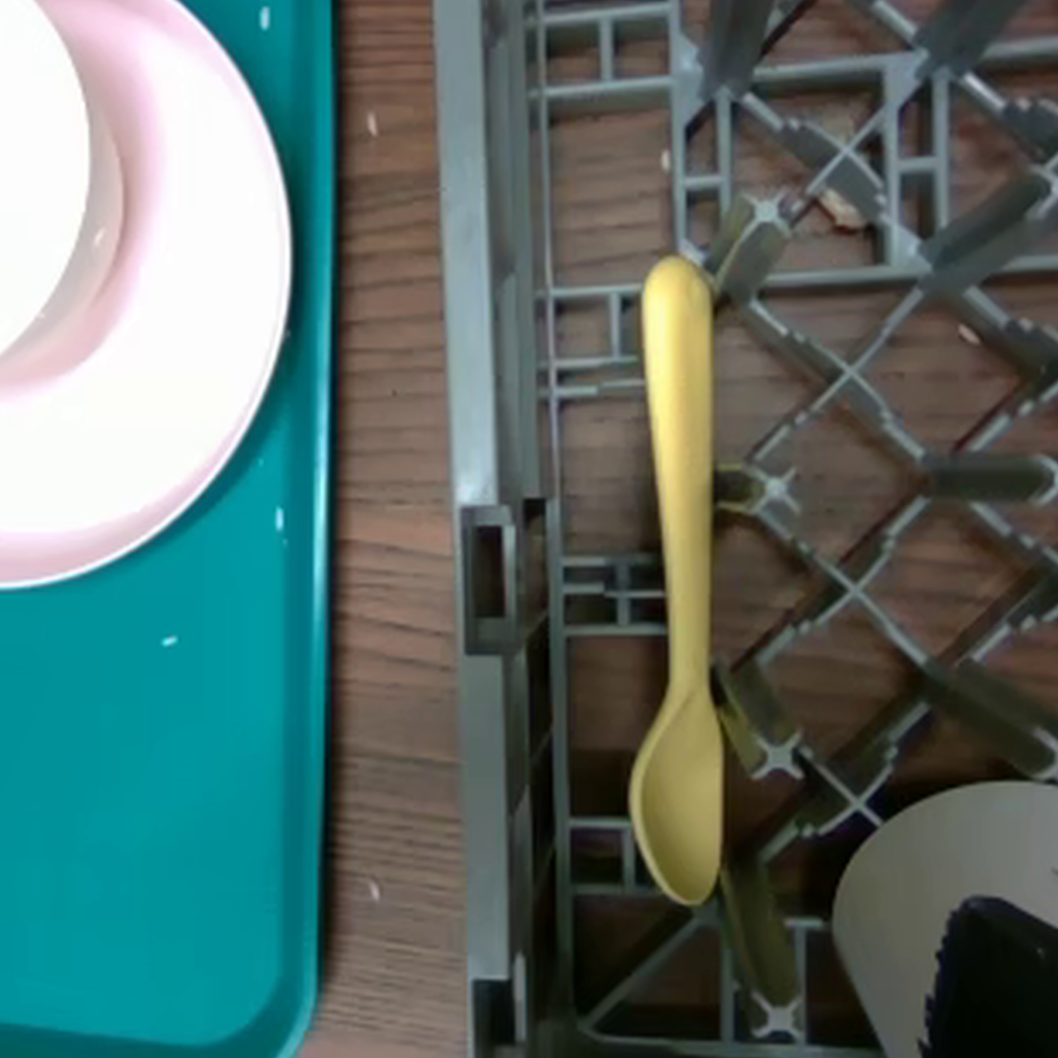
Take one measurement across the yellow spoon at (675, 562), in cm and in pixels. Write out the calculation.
Physical size ≈ 14.6 cm
Endpoints: (675, 257), (675, 899)
Size in pixels = 899 − 257 = 642 px
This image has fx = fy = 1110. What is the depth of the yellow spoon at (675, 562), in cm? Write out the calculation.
Depth = focal length × physical size / size in pixels = 1110 × 14.6 / 642 = 25.2 cm
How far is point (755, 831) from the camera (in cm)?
29.8
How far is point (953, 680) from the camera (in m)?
0.278
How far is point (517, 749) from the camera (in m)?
0.228
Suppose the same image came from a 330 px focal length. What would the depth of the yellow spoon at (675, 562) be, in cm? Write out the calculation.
Depth = focal length × physical size / size in pixels = 330 × 14.6 / 642 = 7.5 cm
